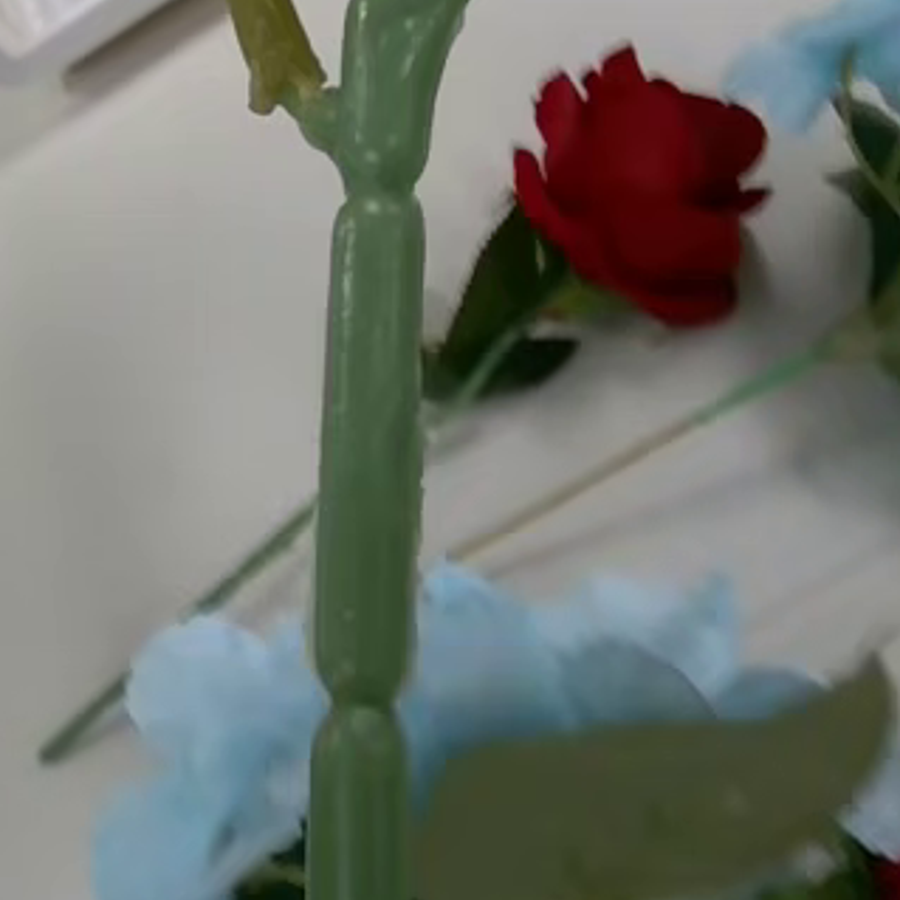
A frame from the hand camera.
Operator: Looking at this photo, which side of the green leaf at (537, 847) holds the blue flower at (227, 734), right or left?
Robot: left
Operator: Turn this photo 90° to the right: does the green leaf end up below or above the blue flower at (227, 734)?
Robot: below
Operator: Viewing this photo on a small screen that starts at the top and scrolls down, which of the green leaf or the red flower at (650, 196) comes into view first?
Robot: the red flower
